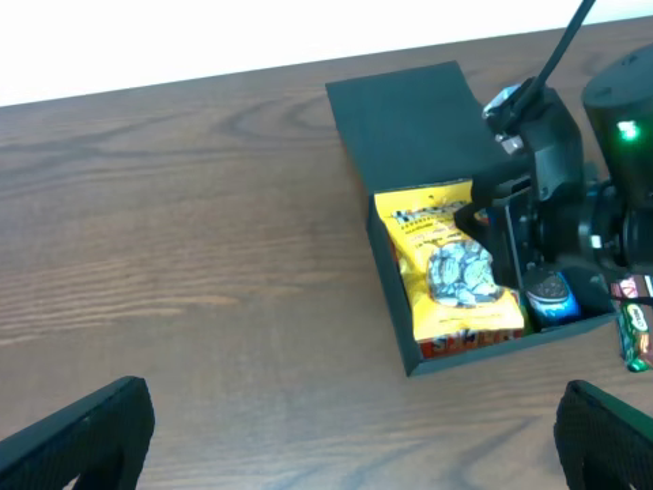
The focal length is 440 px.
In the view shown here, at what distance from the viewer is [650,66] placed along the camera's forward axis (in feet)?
0.626

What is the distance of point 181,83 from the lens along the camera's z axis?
650 millimetres

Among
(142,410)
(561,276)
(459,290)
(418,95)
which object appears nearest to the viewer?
(142,410)

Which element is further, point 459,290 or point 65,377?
point 65,377

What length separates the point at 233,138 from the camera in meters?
0.603

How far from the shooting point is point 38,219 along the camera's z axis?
0.564 m

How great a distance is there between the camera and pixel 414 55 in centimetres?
65.6

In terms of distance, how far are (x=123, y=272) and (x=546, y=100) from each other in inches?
18.54

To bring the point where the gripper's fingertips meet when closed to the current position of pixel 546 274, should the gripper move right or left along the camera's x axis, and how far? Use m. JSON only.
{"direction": "right", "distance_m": 0.147}

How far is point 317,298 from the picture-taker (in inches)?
19.76

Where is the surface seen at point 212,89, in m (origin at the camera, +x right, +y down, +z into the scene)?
(-0.162, -0.224, 0.643)

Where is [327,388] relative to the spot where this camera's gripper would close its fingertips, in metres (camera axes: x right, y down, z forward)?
(-0.003, 0.116, 0.365)

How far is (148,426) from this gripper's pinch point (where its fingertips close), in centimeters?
4.4

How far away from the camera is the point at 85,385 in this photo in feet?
1.556

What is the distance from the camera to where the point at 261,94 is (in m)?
0.635

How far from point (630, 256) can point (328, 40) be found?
53.5 centimetres

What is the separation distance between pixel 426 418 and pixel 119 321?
0.349 meters

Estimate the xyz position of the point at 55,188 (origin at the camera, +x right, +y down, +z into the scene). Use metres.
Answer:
(-0.348, -0.073, 0.583)

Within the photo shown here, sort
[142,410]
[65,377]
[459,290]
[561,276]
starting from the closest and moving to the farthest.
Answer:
[142,410] < [459,290] < [561,276] < [65,377]

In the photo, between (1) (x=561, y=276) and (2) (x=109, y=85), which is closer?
(1) (x=561, y=276)

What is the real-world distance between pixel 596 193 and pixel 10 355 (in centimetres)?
57.5

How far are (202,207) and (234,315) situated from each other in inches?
5.84

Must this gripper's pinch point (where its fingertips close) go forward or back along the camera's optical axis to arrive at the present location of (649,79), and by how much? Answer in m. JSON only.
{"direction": "forward", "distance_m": 0.089}

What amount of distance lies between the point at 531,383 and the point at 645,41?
0.572 m

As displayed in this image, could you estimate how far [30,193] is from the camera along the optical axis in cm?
58.0

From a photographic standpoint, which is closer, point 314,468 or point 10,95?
point 314,468

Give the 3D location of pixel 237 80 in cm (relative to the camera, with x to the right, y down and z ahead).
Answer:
(-12.9, -23.8, 64.8)
